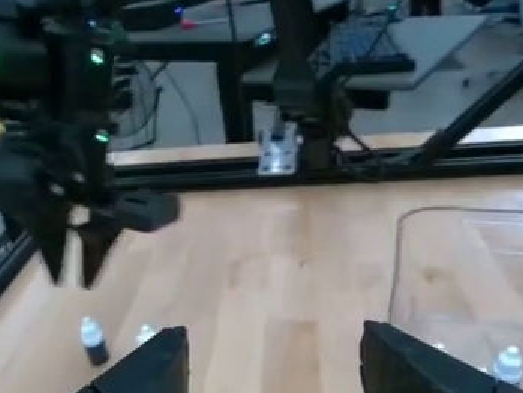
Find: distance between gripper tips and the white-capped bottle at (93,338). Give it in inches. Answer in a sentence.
The distance from the fingertips to the white-capped bottle at (93,338) is 13.5 in.
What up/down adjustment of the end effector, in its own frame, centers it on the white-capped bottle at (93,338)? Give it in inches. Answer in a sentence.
The TCP, moving up or down in the gripper frame to center on the white-capped bottle at (93,338), needs to go 6.3 in down.
